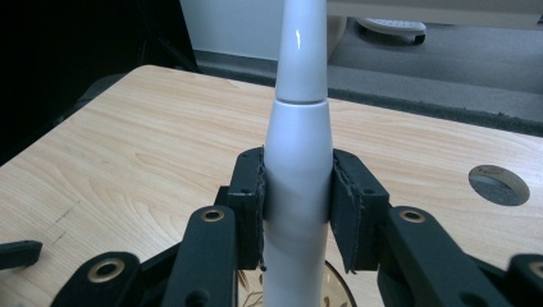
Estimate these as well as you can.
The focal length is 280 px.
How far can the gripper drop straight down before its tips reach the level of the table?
154 millimeters.
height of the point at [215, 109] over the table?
0 millimeters.
